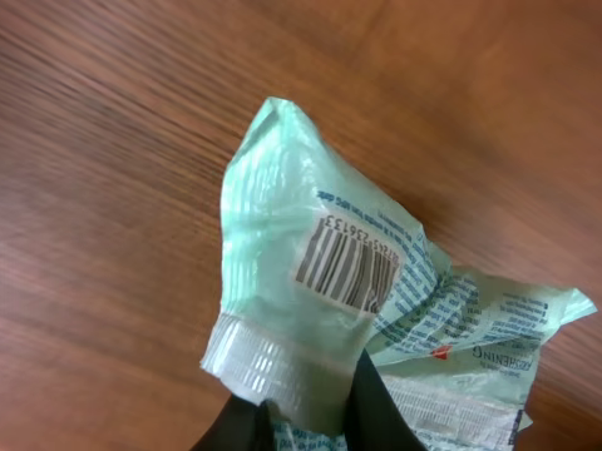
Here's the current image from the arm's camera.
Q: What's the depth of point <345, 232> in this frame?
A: 80 mm
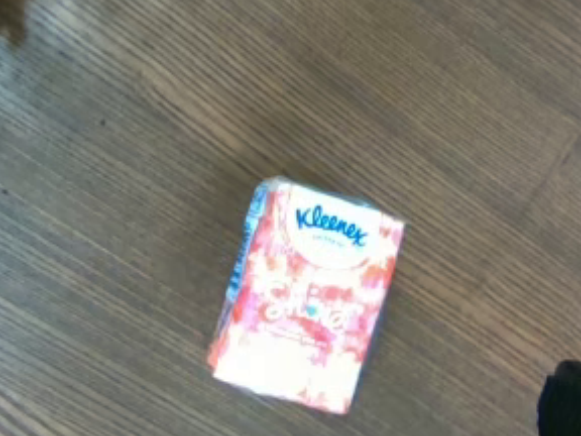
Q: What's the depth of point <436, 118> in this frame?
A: 280 mm
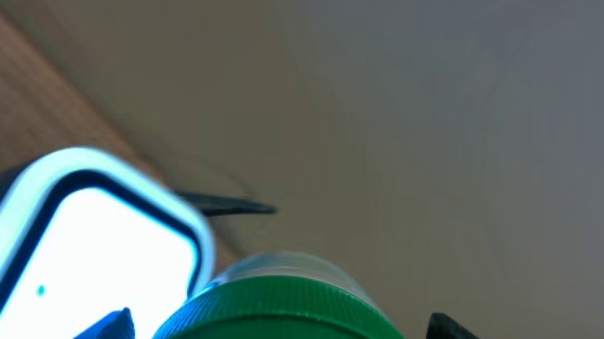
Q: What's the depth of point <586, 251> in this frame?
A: 300 mm
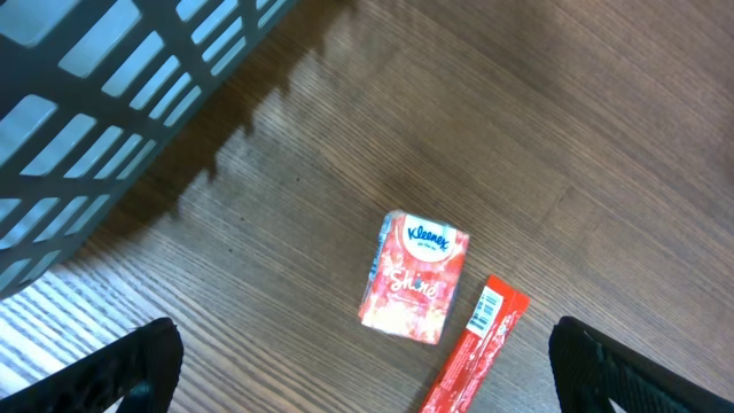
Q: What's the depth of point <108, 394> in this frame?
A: 70 mm
